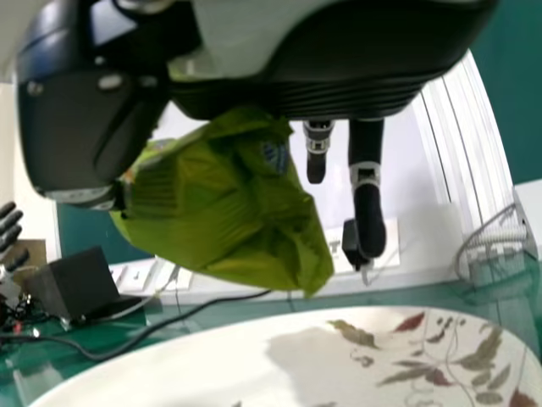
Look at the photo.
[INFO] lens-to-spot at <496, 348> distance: 6 inches.
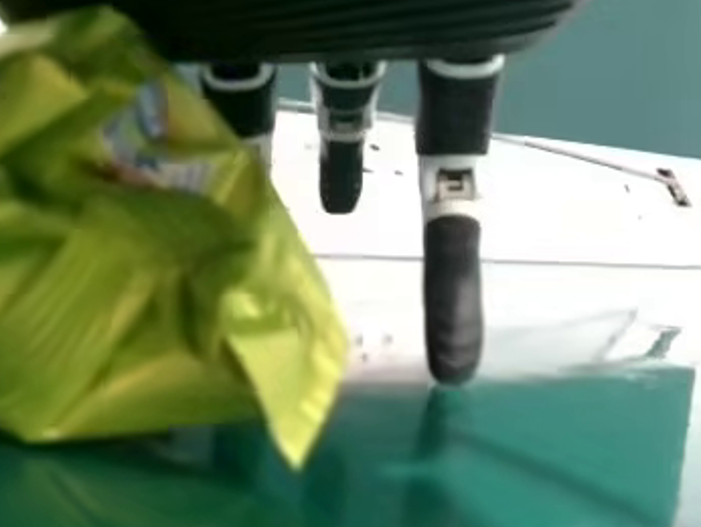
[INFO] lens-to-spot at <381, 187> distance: 20 inches.
